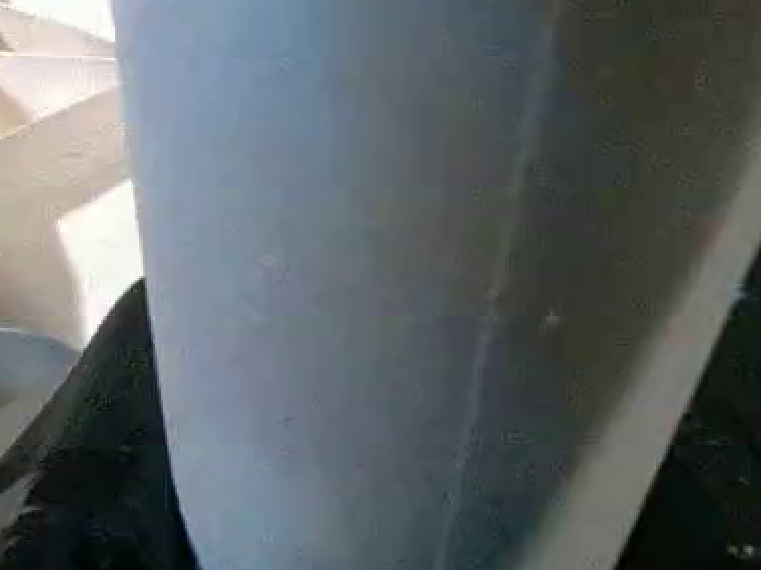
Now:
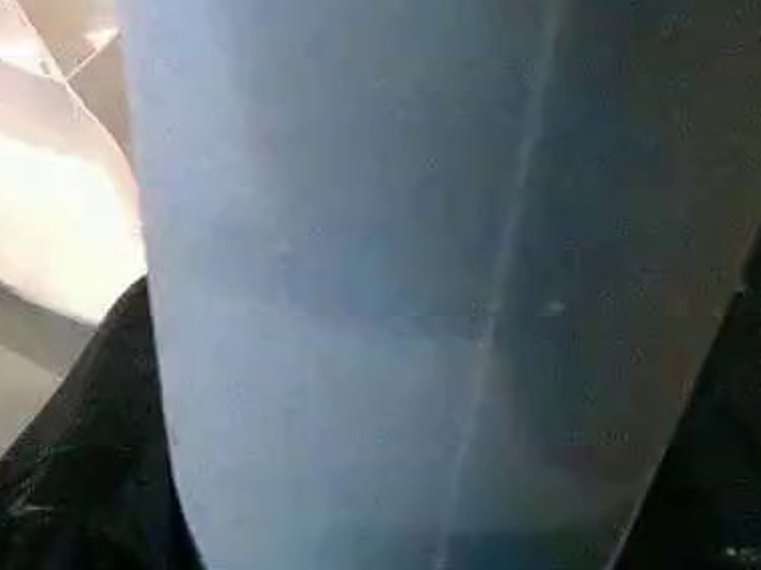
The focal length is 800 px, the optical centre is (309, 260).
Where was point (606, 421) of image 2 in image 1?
on the gripper
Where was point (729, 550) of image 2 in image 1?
on the gripper
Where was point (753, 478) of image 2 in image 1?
on the gripper
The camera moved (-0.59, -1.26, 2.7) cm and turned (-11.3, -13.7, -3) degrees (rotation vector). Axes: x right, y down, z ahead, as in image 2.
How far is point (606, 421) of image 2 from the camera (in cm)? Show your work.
Same point in image 1: it moves with the camera, so can't triangulate
Depth by eye ~ 5.5 cm
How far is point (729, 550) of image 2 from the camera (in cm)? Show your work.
Same point in image 1: it moves with the camera, so can't triangulate
Depth by eye ~ 6.3 cm
